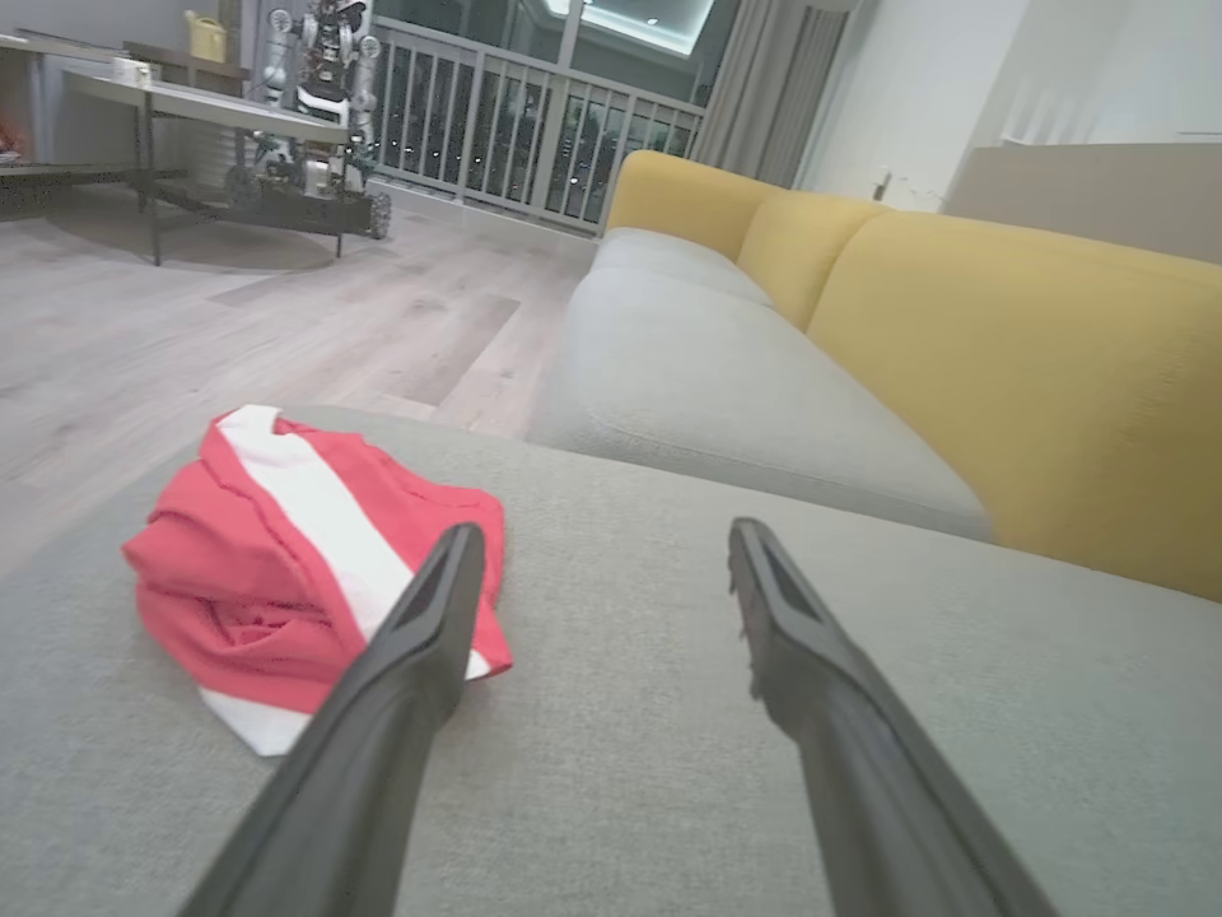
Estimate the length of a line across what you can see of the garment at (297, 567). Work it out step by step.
Physical size ≈ 17.8 cm
Endpoints: (144, 625), (489, 495)
Apparent size = sqrt((489 - 144)^2 + (625 - 495)^2) = 369 px
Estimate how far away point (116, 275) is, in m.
1.577
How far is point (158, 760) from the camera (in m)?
0.216
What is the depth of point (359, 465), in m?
0.318
